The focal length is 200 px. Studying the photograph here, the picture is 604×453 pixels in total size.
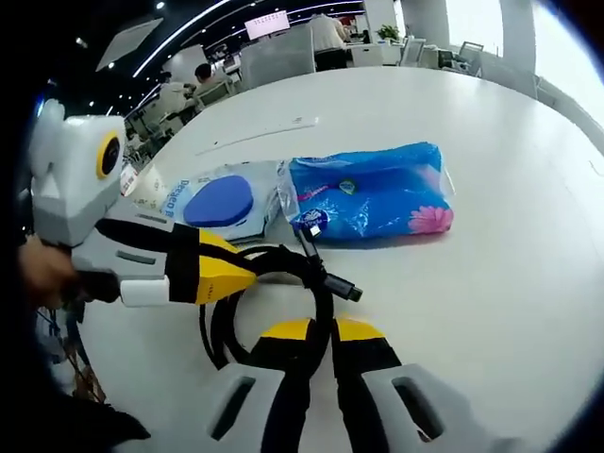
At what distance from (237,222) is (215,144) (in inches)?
11.70

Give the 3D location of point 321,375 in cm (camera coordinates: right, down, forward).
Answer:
(0.2, 9.9, 11.1)

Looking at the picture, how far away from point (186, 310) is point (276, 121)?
0.37m

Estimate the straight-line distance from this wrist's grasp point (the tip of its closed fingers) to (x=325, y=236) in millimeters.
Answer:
62

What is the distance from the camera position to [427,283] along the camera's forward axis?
5.19 inches

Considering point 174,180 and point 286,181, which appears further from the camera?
point 174,180

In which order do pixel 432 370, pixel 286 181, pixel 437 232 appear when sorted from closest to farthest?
pixel 432 370 → pixel 437 232 → pixel 286 181

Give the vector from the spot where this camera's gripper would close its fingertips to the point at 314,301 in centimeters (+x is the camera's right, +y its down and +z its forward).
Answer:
(-1.4, -0.2, 1.7)

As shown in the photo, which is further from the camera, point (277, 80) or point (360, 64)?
point (360, 64)

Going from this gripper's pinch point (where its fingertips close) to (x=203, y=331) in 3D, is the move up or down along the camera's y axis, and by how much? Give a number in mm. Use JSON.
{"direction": "down", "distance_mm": 32}

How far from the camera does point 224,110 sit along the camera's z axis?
23.54 inches

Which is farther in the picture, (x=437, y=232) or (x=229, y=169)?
(x=229, y=169)

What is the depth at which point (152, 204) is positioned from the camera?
223 millimetres

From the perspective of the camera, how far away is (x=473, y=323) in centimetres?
10.4

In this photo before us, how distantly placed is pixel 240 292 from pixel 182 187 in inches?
8.24

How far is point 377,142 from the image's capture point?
0.797ft

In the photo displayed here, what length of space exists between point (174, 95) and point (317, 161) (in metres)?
3.81

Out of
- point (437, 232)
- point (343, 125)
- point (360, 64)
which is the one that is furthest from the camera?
point (360, 64)

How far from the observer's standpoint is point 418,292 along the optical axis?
130 millimetres

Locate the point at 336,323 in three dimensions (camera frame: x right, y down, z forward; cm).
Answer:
(1.0, 5.0, 10.2)

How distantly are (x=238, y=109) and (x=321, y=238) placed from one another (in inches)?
24.66

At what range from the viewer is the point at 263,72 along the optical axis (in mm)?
767

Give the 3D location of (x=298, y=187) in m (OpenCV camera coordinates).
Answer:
(-0.018, -0.038, 0.171)

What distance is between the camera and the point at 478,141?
0.700 ft

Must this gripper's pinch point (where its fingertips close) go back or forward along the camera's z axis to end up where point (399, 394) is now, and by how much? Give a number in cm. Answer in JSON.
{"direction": "back", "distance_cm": 8.0}

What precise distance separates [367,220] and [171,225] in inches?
6.29

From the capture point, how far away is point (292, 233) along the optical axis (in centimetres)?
18.5
